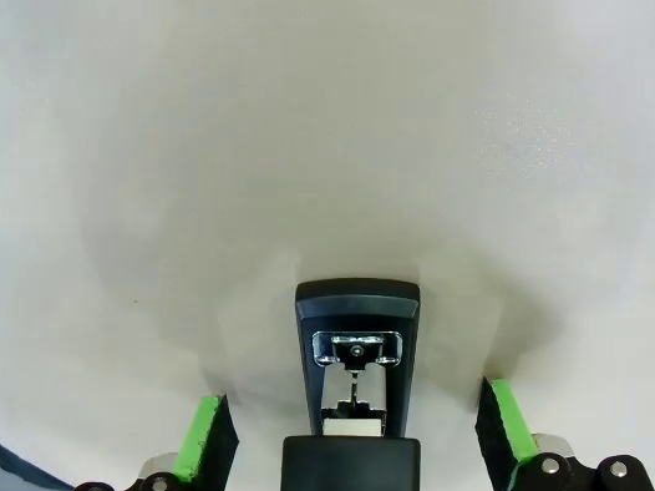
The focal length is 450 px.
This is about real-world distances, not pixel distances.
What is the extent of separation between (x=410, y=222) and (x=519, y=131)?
35 mm

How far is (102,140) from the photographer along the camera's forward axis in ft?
0.341

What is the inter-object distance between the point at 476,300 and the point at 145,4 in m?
0.113

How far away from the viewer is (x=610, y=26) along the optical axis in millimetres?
79

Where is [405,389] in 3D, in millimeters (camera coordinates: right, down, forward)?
(23, 42, 125)

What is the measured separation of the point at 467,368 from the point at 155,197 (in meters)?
0.105

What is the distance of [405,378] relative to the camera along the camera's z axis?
4.84 inches

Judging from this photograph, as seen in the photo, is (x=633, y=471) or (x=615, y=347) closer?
(x=633, y=471)

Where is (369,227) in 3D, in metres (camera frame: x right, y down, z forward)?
(0.010, -0.004, 0.111)

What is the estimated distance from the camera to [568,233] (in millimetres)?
107

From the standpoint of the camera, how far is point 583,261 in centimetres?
11.0

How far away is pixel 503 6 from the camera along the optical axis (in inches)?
3.18

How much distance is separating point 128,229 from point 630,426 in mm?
201

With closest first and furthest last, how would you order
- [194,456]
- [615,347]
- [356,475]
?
[356,475], [194,456], [615,347]

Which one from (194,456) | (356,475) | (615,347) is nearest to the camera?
(356,475)

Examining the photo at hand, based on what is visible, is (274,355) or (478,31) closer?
(478,31)

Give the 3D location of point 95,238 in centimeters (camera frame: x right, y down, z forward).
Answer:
(-6.8, -0.3, 12.0)

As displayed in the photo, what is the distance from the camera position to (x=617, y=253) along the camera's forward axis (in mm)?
108

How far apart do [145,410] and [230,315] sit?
0.071 m

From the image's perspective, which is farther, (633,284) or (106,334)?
(106,334)

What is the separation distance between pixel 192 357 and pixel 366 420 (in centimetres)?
6.5

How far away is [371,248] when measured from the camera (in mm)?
114

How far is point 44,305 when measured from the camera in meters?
0.137
